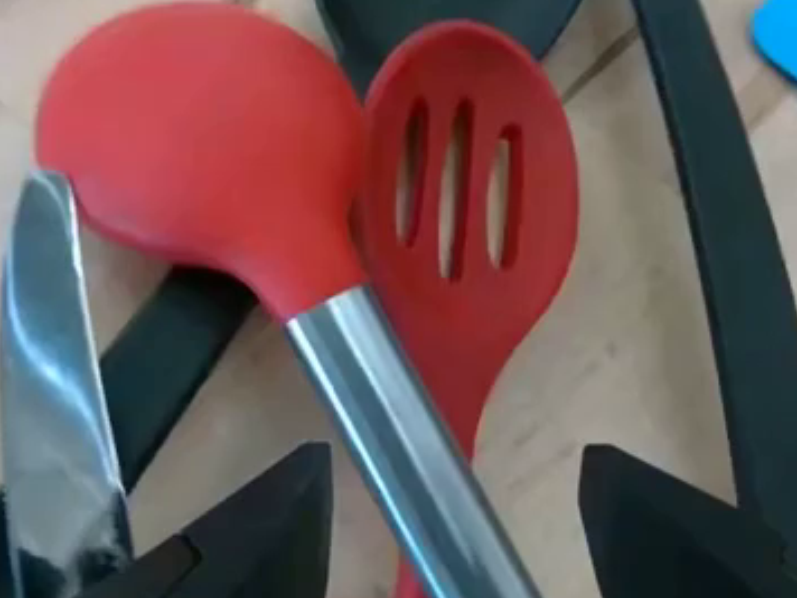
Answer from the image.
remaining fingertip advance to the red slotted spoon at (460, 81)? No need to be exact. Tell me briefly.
About 0.09 m.
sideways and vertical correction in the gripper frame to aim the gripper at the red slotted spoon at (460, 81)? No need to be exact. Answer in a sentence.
Go 0.01 m to the right and 0.06 m up.
